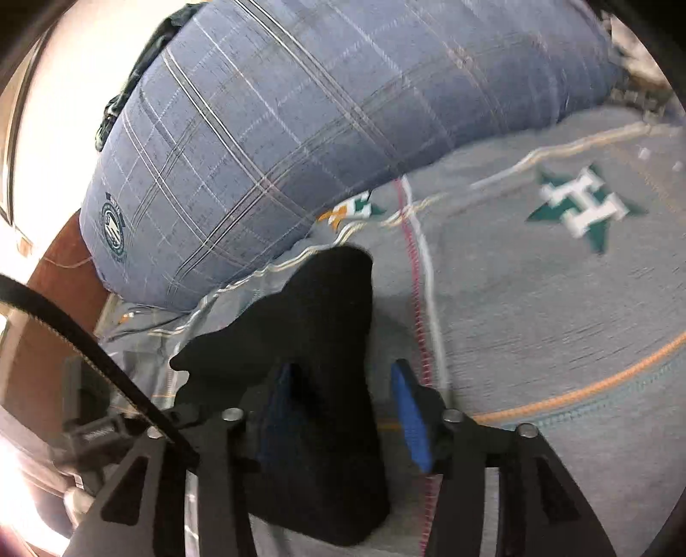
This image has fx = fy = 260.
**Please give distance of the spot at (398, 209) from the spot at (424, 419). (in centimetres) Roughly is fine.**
23 centimetres

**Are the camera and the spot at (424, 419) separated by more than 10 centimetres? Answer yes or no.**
No.

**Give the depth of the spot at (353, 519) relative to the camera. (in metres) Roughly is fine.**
The spot at (353, 519) sits about 0.10 metres away.

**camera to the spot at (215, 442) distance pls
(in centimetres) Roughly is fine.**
About 6 centimetres.

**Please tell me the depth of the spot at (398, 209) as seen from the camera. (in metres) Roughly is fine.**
I'd estimate 0.26 metres.

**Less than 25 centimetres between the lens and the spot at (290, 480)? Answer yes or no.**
Yes.

